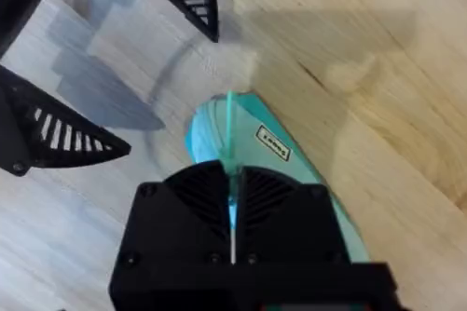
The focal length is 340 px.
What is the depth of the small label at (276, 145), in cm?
25.7
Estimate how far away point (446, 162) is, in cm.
30.7
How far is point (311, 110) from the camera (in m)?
0.299
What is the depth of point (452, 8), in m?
0.273
